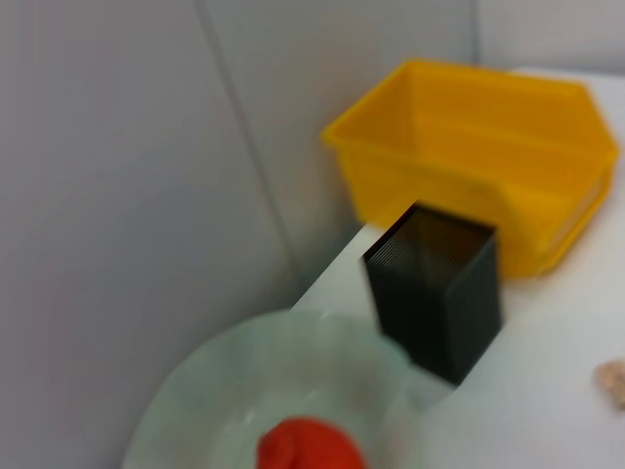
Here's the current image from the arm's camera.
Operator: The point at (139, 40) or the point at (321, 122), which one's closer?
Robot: point at (139, 40)
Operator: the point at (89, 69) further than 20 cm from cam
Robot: yes
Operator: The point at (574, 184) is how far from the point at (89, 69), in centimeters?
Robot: 42.3
